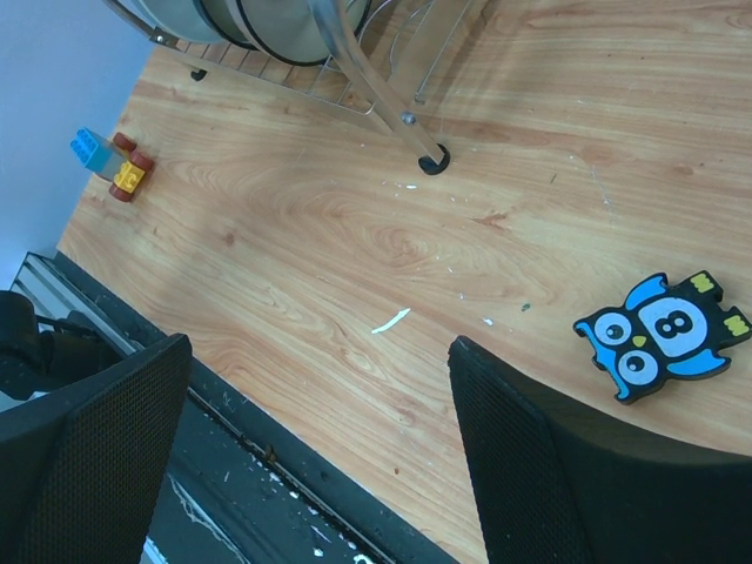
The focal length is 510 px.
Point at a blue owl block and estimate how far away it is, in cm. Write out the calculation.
Position in the image: (656, 337)
Endpoints: (637, 285), (694, 379)
Size in the image = √((694 − 637)² + (379 − 285)²) = 110 px
Real size ≈ 5.2 cm
Distance from the camera = focal length × real size ÷ size in the image = 510 × 5.2 ÷ 110 = 24.1 cm
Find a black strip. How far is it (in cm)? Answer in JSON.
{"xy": [355, 516], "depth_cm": 34.2}
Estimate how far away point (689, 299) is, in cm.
25.1
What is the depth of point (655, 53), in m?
0.315
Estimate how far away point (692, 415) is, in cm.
25.2
